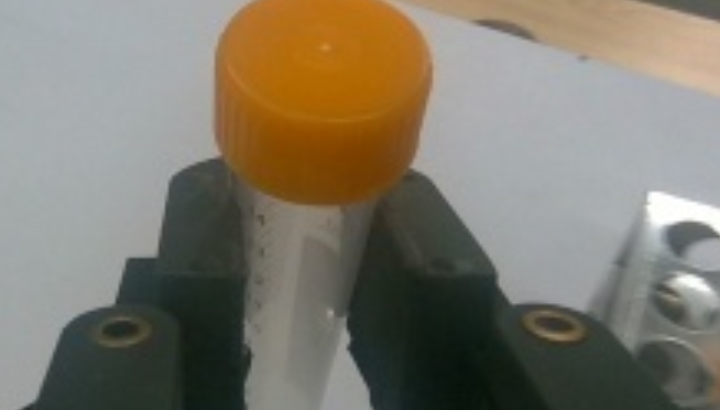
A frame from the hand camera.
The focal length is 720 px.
Can you tell if the orange cap @ (322,90) is more than 13 cm away from the camera? Return JSON.
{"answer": false}
Compute the depth of the metal rack @ (701,305) in camera coordinates. Report lengths in cm. Return JSON.
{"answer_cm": 21.3}
From where this photo was taken, how far away is the surface at (312,18), in cm? Return JSON.
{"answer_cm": 7.4}
